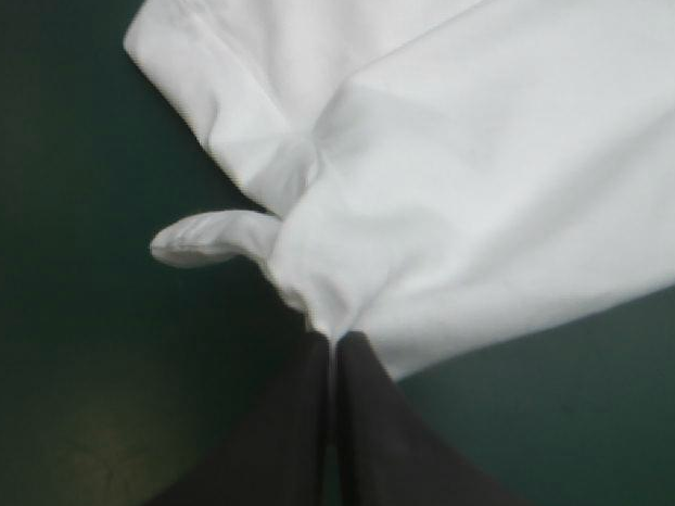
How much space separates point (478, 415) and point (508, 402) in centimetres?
1.4

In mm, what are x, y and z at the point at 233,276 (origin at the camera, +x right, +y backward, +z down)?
(-47, -244, 11)

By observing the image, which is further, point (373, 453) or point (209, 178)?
point (209, 178)

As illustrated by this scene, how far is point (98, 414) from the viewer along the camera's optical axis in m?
0.238

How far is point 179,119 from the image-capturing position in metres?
0.254

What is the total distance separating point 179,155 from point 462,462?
215 millimetres

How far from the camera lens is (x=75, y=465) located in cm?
23.5

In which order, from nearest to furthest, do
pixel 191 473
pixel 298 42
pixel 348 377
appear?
pixel 191 473 < pixel 348 377 < pixel 298 42

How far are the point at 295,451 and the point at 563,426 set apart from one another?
0.195m

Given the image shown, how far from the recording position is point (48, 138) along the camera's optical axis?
0.254 m

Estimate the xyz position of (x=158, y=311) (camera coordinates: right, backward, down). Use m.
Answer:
(-0.081, -0.244, 0.026)

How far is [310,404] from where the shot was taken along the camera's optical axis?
3.45 inches

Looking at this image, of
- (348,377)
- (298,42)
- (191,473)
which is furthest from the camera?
(298,42)

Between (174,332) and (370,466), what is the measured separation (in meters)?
0.189

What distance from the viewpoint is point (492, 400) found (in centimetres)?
23.5

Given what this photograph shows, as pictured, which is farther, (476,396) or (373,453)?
(476,396)

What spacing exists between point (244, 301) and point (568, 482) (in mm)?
156

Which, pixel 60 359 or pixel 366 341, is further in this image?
pixel 60 359

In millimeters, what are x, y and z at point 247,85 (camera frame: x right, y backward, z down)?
(-39, -231, -73)

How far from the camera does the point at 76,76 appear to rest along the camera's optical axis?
25.8cm

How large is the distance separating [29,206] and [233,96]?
0.110 m

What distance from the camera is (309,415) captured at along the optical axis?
85mm

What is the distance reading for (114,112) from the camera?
0.256 metres
